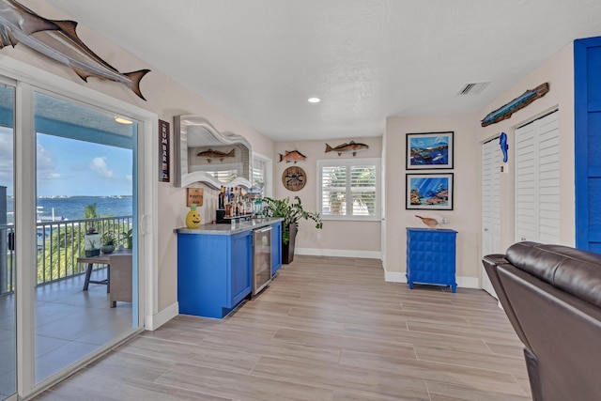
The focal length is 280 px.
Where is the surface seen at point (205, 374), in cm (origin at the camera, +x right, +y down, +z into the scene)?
(-69, 126, 200)

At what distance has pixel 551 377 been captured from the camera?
43.1 inches

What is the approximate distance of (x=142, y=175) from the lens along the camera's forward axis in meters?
2.60

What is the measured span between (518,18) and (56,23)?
2985mm

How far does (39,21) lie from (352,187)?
16.5 feet

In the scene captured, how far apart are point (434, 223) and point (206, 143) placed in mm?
3309

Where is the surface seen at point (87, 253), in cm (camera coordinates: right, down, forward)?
(-171, 42, 222)

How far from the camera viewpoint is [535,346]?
1.16m

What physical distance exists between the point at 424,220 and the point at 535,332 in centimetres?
304

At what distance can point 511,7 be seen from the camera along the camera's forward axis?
5.70 ft

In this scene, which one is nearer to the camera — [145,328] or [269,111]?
[145,328]

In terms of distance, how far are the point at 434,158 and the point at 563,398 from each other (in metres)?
3.42

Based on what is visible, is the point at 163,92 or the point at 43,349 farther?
the point at 163,92

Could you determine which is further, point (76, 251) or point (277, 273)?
point (277, 273)

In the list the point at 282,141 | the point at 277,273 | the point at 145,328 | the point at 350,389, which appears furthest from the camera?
the point at 282,141

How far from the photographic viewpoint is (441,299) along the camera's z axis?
3.49 meters

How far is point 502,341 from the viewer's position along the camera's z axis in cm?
246

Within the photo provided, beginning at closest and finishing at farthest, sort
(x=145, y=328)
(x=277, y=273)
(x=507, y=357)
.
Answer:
(x=507, y=357) < (x=145, y=328) < (x=277, y=273)

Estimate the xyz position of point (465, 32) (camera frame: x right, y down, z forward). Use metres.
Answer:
(1.20, -1.23, 2.01)

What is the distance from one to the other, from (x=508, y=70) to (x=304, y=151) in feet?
12.8

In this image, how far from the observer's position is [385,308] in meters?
3.17

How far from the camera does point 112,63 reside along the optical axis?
2186 millimetres

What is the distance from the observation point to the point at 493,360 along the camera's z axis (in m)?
2.17
